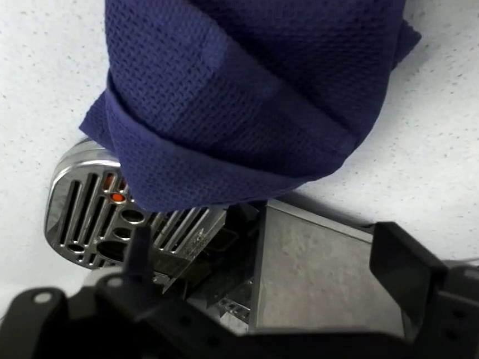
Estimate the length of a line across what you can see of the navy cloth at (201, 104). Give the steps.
True size ≈ 18.4 cm
Opposite edges: (93, 104), (381, 104)
Size in pixels = 381 - 93 = 288 px
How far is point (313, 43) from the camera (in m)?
0.220
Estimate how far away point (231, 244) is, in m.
0.360
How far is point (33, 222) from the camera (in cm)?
45.5
